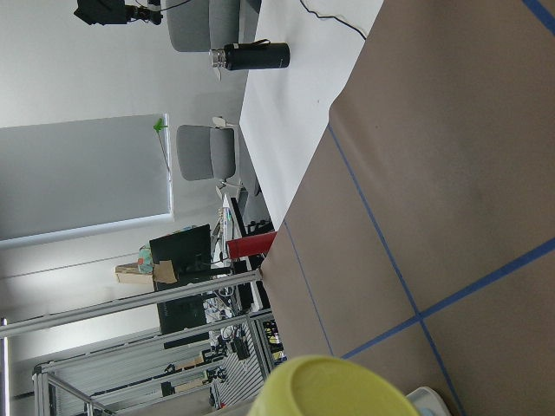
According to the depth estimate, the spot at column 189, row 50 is 97.9 inches from the camera.
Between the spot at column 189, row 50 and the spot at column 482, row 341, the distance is 95.4 inches.
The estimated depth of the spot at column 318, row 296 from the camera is 39.1 inches.
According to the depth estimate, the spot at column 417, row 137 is 22.1 inches from the camera.
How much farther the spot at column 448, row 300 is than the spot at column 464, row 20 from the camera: 4.0 inches.
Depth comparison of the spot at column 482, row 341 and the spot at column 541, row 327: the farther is the spot at column 482, row 341.
